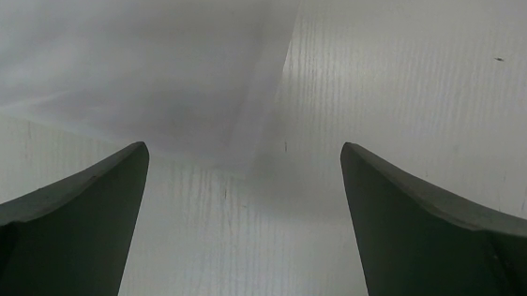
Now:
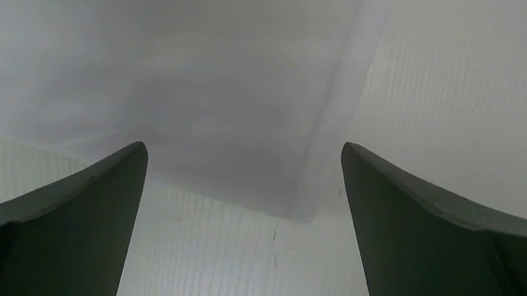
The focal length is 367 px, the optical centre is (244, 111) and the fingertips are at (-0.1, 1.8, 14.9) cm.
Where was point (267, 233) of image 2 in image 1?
[218, 191]
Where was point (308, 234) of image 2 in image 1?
[258, 191]
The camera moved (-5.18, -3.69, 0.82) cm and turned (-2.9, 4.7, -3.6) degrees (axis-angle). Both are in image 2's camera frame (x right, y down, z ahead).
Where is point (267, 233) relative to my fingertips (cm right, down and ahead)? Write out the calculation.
Match in image 1: (218, 191)
Lens distortion: small
Without the rotation = (218, 191) rotated by (2.9, -4.7, 3.6) degrees = (183, 170)
Shift in x = 183 - 267 = -84 px
Pixels from centre = 183 - 244 = -61 px
Depth = (focal length * move right - pixels from centre * move ahead) / shift = (367 * (-5.18) - (-61) * 0.82) / (-84) = (-1901.06 - (-50.02)) / (-84) = -1851.04 / (-84) = 22.0 cm
Right of the camera = (x - centre x) * depth / focal length = (267 - 244) * 22.0 / 367 = 1.4 cm
Down from the camera = (y - centre y) * depth / focal length = (233 - 111) * 22.0 / 367 = 7.3 cm
Offset = (right, down, depth) - fingertips = (1.4, 7.3, 22.0) - (-0.1, 1.8, 14.9) = (1.5, 5.5, 7.1) cm
Between the fingers? no
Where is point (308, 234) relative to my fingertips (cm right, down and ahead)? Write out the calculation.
Match in image 1: (258, 191)
Lens distortion: small
Without the rotation = (258, 191) rotated by (2.9, -4.7, 3.6) degrees = (223, 172)
Shift in x = 223 - 308 = -85 px
Pixels from centre = 223 - 244 = -21 px
Depth = (focal length * move right - pixels from centre * move ahead) / shift = (367 * (-5.18) - (-21) * 0.82) / (-85) = (-1901.06 - (-17.22)) / (-85) = -1883.84 / (-85) = 22.2 cm
Right of the camera = (x - centre x) * depth / focal length = (308 - 244) * 22.2 / 367 = 3.9 cm
Down from the camera = (y - centre y) * depth / focal length = (234 - 111) * 22.2 / 367 = 7.4 cm
Offset = (right, down, depth) - fingertips = (3.9, 7.4, 22.2) - (-0.1, 1.8, 14.9) = (4.0, 5.6, 7.3) cm
Between the fingers? no
